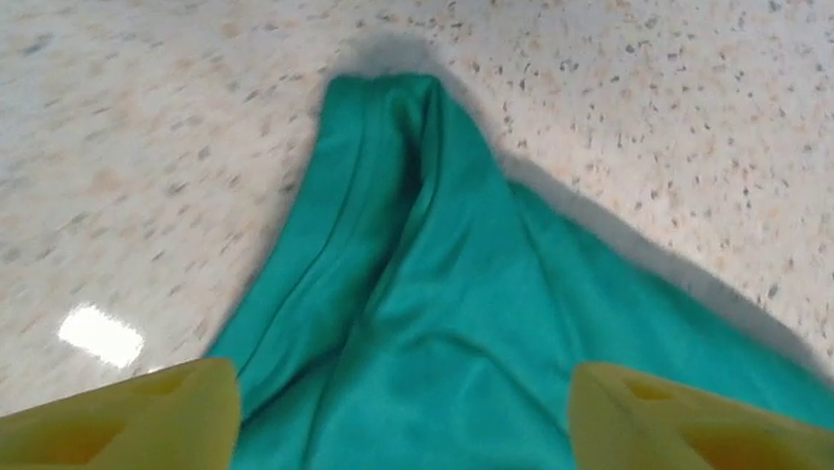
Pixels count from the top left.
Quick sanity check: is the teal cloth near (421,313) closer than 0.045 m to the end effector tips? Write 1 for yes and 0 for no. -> 0
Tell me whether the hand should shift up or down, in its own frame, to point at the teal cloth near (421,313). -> down
